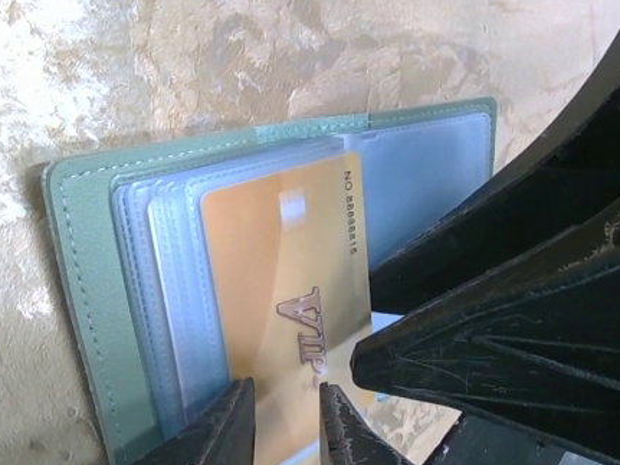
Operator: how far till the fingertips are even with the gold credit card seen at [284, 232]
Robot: 3.4cm.
